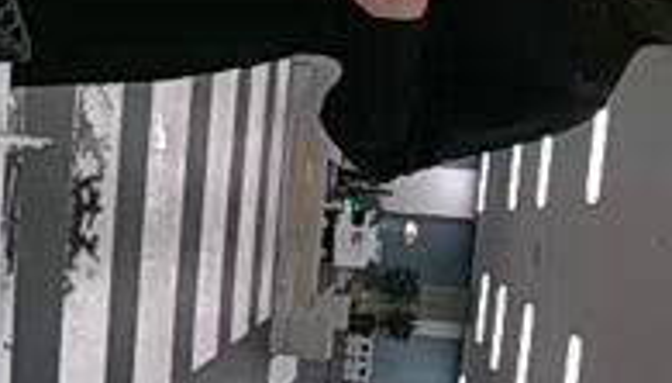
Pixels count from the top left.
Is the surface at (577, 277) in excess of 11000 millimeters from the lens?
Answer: no
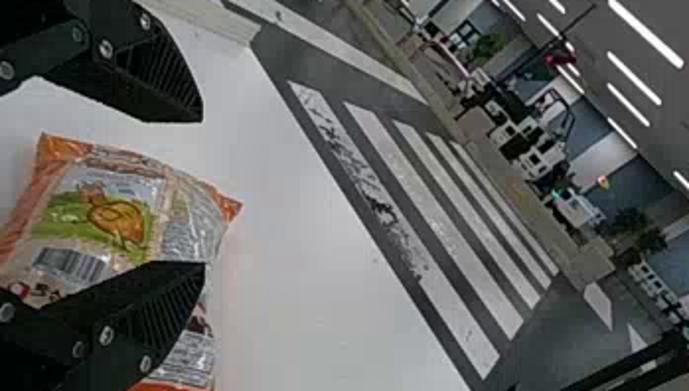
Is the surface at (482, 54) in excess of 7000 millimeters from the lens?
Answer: yes
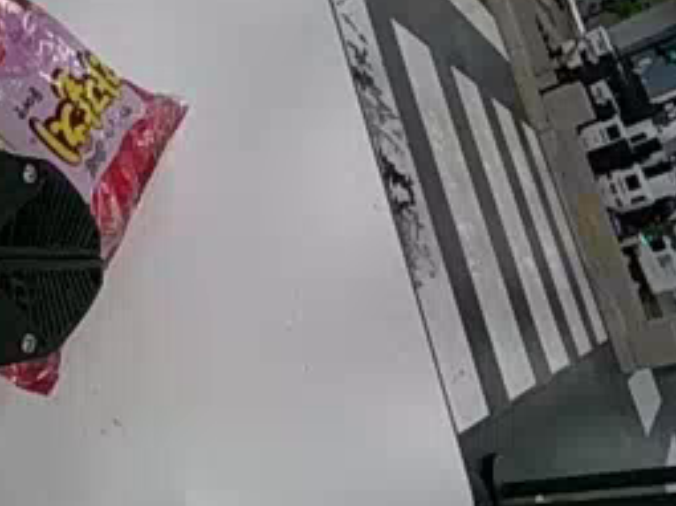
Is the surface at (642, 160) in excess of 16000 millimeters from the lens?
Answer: no
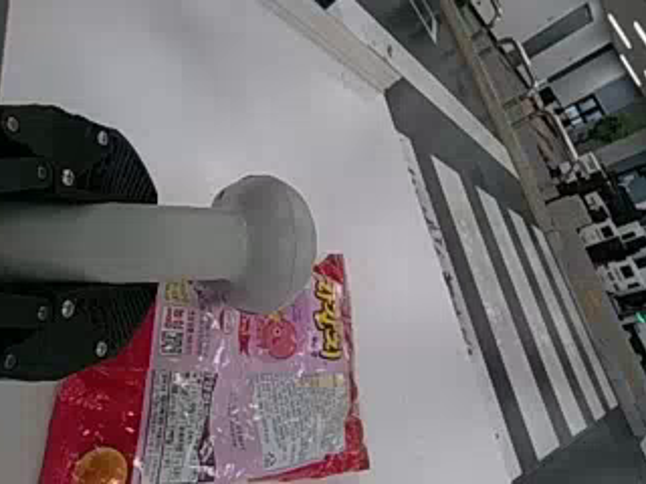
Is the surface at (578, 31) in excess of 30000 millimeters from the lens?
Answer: no
